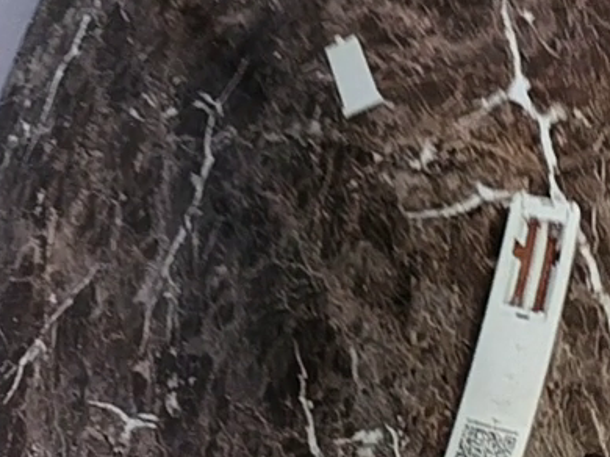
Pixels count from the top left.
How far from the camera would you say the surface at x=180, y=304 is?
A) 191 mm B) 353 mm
B) 353 mm

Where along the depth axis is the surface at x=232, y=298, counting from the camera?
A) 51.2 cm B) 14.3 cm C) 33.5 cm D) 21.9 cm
C) 33.5 cm

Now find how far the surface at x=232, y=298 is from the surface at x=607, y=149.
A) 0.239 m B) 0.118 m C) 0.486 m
A) 0.239 m

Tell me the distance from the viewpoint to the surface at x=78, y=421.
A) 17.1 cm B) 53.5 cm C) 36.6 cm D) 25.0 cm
C) 36.6 cm

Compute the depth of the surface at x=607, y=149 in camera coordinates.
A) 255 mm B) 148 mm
A) 255 mm

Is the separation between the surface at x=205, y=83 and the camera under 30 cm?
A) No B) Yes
A) No

